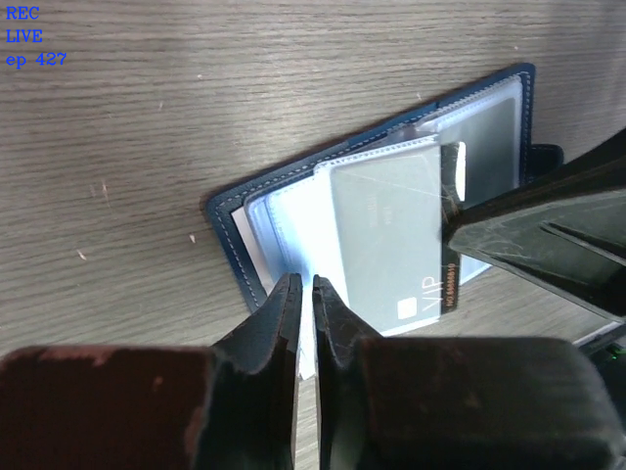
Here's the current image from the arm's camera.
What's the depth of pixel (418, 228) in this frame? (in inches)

6.4 inches.

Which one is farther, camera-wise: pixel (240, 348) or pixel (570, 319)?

It would be pixel (570, 319).

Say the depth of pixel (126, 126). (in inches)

Looks like 4.4 inches.

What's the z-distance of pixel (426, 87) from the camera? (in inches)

Roughly 6.1 inches from the viewpoint.

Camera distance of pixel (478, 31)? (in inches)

It's 6.1 inches away.

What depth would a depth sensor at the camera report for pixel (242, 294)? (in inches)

I'd say 6.0 inches.

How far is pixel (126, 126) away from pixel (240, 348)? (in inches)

Estimated: 3.0 inches.

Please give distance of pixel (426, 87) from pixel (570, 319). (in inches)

Looks like 10.3 inches.

